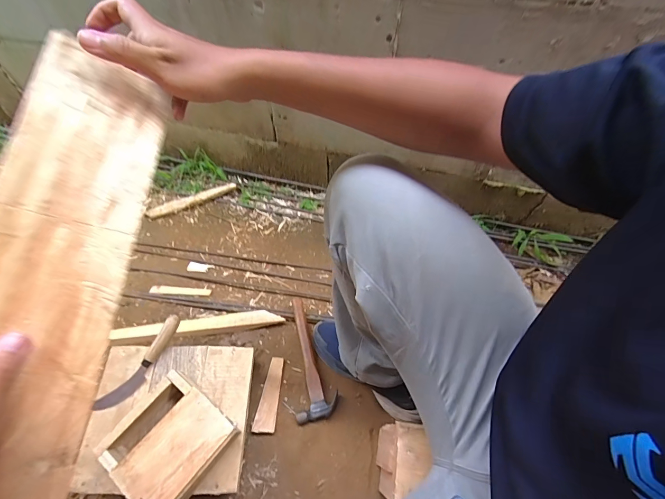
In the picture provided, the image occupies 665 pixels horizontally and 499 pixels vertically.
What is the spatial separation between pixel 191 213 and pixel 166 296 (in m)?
0.327

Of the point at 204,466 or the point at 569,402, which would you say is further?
the point at 204,466

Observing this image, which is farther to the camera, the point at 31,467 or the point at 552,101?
the point at 552,101

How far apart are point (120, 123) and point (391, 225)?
0.282m

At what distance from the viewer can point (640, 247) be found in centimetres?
21.8

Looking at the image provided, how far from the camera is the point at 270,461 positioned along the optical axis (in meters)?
0.629

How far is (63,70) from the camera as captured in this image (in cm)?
27.5

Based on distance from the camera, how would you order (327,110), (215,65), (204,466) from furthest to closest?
(204,466)
(327,110)
(215,65)

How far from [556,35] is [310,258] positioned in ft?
2.316

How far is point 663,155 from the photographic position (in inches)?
7.93

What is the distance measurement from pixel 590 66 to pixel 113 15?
41.8 cm

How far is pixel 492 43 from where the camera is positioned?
0.589 m

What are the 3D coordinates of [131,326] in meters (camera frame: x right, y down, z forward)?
(-0.473, 0.181, 0.761)

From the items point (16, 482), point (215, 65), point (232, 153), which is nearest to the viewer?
point (16, 482)

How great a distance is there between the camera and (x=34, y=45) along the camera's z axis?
89.0 cm

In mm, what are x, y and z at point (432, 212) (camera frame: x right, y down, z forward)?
(112, -42, 363)

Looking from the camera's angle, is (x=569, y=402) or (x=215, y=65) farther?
(x=215, y=65)

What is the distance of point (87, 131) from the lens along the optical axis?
11.02 inches

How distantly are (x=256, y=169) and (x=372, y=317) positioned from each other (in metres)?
0.820

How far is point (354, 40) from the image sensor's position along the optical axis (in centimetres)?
67.6

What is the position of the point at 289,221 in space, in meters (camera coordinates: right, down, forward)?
(-0.137, -0.088, 1.029)

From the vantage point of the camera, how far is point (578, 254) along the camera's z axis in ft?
3.017

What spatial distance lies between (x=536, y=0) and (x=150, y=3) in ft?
2.555
